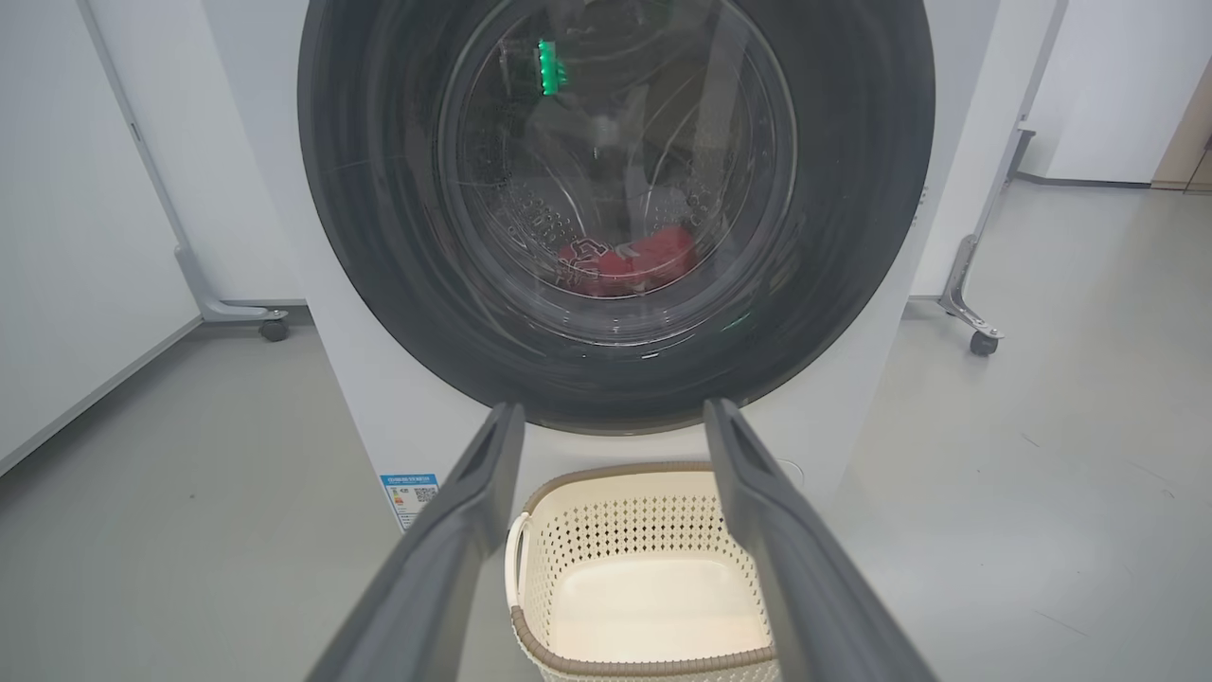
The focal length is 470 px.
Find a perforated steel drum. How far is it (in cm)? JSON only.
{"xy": [530, 208], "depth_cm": 45.7}
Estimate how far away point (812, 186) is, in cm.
36.9
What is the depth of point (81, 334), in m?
0.79
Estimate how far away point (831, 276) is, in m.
0.39
